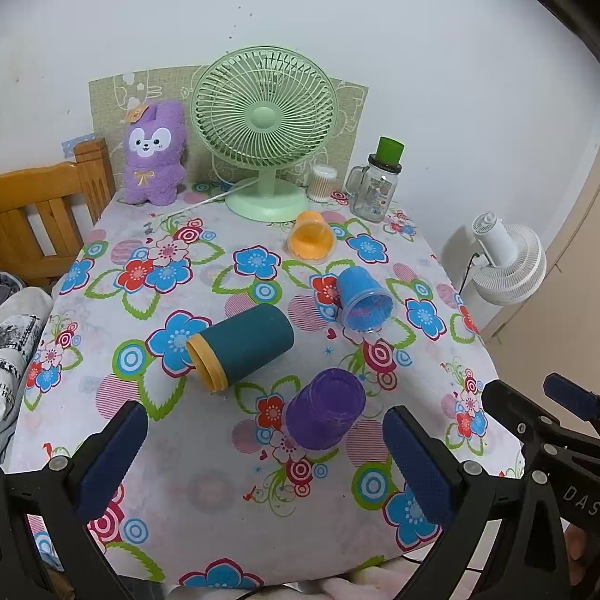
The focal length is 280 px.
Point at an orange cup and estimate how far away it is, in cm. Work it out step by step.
Location: (310, 237)
Edge pixels: (292, 228), (334, 245)
Span in pixels = √((334 - 292)² + (245 - 228)²) = 45 px
Actual span ≈ 7.3 cm
Depth = focal length · actual span / span in pixels = 280 · 7.3 / 45 = 45.4 cm
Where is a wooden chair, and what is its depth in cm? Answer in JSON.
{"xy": [30, 217], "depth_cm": 56.5}
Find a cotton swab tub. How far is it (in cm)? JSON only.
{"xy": [321, 183], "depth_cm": 55.6}
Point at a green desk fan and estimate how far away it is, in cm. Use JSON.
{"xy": [264, 125], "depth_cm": 33.4}
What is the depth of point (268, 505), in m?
0.241
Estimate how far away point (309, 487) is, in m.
0.255
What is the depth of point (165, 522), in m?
0.217
